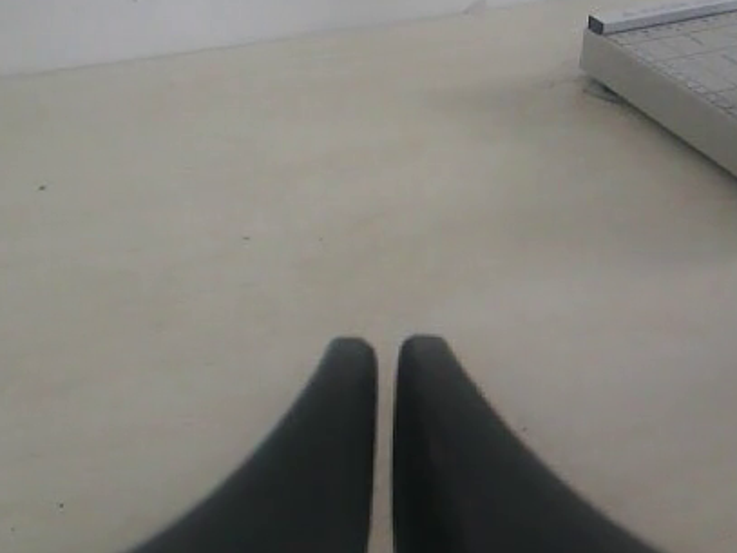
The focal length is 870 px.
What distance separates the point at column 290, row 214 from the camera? It's 486 millimeters away.
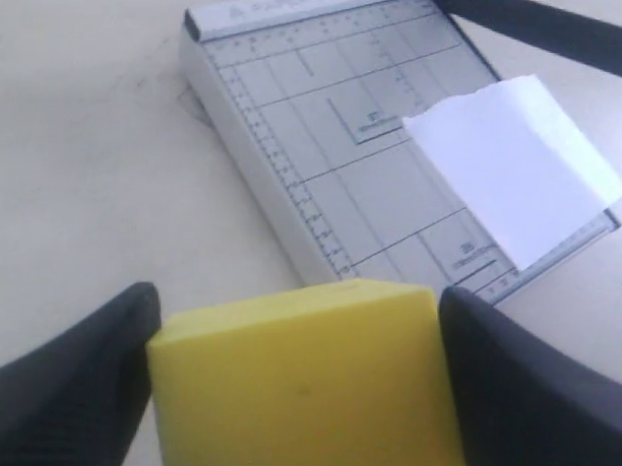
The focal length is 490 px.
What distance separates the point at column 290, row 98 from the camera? It's 273 millimeters away.
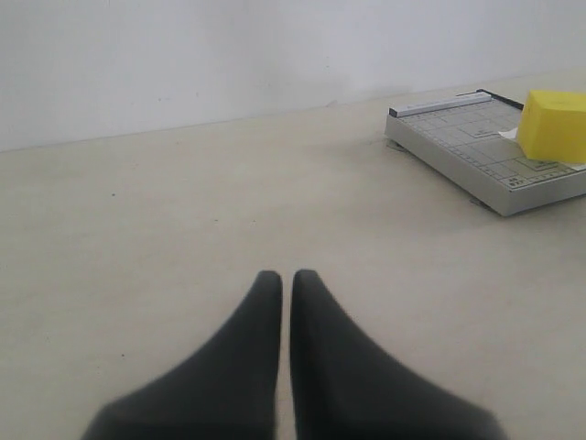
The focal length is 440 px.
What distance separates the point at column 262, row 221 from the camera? It's 465 millimeters away.
